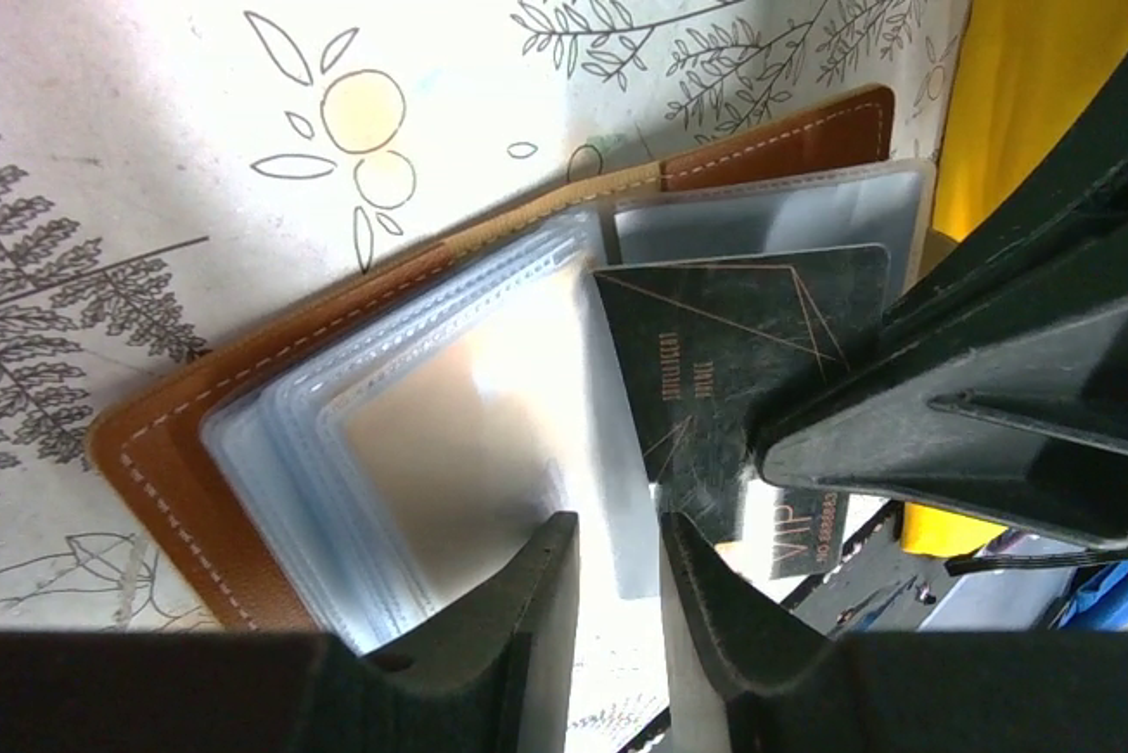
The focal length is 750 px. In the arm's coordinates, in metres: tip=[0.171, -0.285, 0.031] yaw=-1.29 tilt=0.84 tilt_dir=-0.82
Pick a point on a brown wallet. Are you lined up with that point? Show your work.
Brown wallet: at (146, 450)
Where the gripper would land if it went straight down: (592, 499)
Gap right in the picture ≈ -0.070 m
Gap up in the picture ≈ 0.039 m
Picture right, in the arm's axes = (cos(yaw), sin(yaw)) = (cos(-1.29), sin(-1.29)) = (0.277, -0.961)
Picture up, in the arm's axes = (-sin(yaw), cos(yaw)) = (0.961, 0.277)
Move = gap right × picture right + gap up × picture up = -0.070 × (0.277, -0.961) + 0.039 × (0.961, 0.277) = (0.018, 0.078) m
Goal = tip + move = (0.171, -0.285) + (0.018, 0.078) = (0.189, -0.207) m
Length of the move = √(0.018² + 0.078²) = 0.080 m
Lined up (within 0.02 m)? 0.080 ≥ 0.02, so no
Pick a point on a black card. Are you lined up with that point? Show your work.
Black card: at (737, 329)
Where the gripper would land if it went straight down: (592, 499)
Gap right in the picture ≈ 0.023 m
Gap up in the picture ≈ 0.036 m
Picture right, in the arm's axes = (cos(yaw), sin(yaw)) = (cos(-1.29), sin(-1.29)) = (0.277, -0.961)
Picture up, in the arm's axes = (-sin(yaw), cos(yaw)) = (0.961, 0.277)
Move = gap right × picture right + gap up × picture up = 0.023 × (0.277, -0.961) + 0.036 × (0.961, 0.277) = (0.041, -0.012) m
Goal = tip + move = (0.171, -0.285) + (0.041, -0.012) = (0.212, -0.297) m
Length of the move = √(0.041² + (-0.012)²) = 0.043 m
Lined up (within 0.02 m)? 0.043 ≥ 0.02, so no
